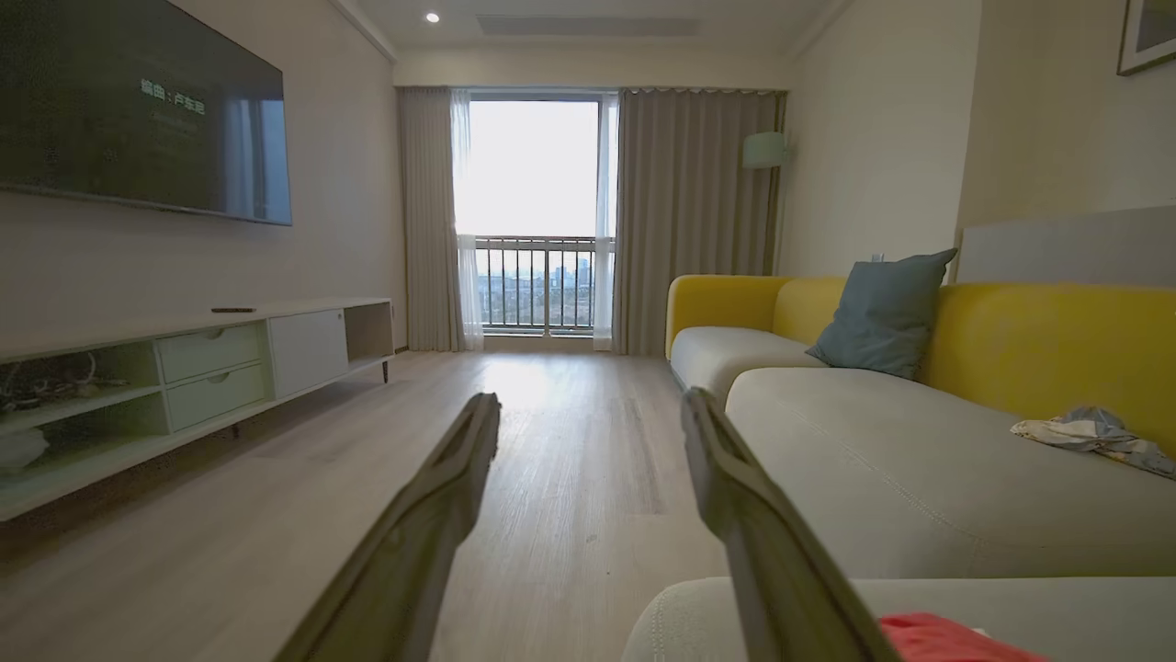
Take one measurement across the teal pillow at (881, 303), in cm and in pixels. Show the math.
Actual size ≈ 32.9 cm
Endpoints: (843, 291), (934, 320)
Size in the image = √((934 − 843)² + (320 − 291)²) = 96 px
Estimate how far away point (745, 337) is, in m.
2.089
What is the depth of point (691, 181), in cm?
333.0
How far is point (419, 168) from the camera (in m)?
3.250
